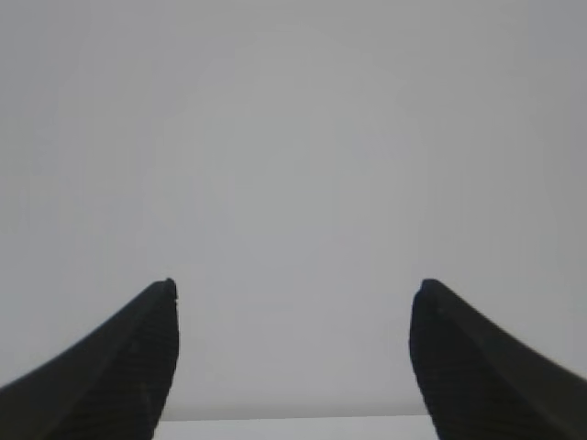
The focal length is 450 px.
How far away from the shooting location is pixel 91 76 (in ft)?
1.339

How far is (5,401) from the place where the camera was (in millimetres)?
68

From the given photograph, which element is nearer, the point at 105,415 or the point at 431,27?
the point at 105,415

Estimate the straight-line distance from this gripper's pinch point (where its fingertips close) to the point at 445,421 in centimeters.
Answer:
4.6

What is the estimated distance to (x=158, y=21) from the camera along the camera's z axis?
399 mm

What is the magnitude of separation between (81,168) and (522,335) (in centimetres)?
43.0

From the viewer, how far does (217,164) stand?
41.0 centimetres

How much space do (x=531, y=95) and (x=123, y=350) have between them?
40.9 cm

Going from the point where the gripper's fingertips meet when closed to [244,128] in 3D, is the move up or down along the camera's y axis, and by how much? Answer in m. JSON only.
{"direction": "up", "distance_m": 0.093}

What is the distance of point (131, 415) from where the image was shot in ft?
0.298

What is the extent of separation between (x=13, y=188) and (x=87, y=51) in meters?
0.146

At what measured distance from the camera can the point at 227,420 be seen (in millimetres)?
451

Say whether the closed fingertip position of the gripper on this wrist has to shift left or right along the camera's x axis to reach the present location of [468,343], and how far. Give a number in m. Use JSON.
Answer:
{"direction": "right", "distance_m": 0.034}

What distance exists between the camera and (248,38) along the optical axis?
39.9 cm

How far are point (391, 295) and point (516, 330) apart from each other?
116 mm

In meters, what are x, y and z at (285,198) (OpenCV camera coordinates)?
(-0.009, -0.004, 0.409)

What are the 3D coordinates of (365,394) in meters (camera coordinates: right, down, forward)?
(0.067, 0.184, 0.434)

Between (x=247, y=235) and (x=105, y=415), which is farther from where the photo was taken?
(x=247, y=235)

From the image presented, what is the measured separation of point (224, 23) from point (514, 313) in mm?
365

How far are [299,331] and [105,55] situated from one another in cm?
30.8

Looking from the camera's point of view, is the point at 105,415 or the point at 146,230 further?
the point at 146,230

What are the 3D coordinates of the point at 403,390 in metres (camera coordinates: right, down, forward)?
(0.102, 0.178, 0.430)

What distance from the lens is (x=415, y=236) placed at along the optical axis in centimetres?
40.6

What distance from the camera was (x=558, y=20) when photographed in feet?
1.286

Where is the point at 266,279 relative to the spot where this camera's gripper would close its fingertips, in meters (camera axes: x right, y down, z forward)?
(-0.026, 0.046, 0.300)
